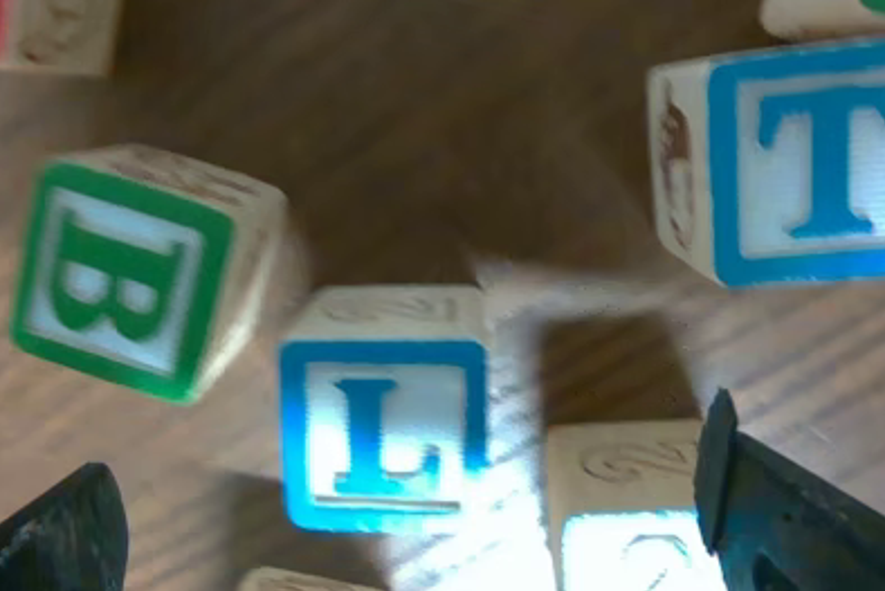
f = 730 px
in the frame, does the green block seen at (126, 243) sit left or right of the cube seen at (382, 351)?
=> left
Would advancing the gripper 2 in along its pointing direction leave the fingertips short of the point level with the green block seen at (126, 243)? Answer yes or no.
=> no
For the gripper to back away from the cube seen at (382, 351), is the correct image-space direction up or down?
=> down
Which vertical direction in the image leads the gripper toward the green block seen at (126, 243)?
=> up
